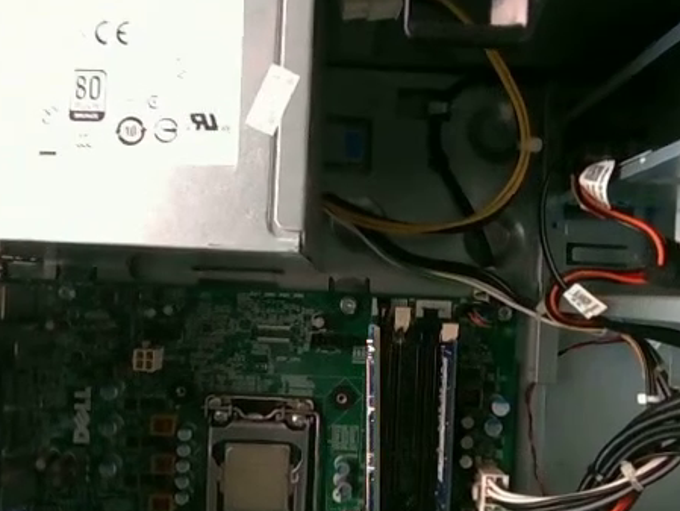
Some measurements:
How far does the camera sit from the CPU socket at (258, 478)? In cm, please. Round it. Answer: roughly 27 centimeters
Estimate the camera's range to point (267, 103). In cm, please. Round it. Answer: roughly 14 centimeters
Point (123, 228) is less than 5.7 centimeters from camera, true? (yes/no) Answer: no
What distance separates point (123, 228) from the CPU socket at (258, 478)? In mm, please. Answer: roughly 168 millimeters
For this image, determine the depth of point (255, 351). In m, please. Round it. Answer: roughly 0.28 meters
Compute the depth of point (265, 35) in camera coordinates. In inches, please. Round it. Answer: roughly 6 inches
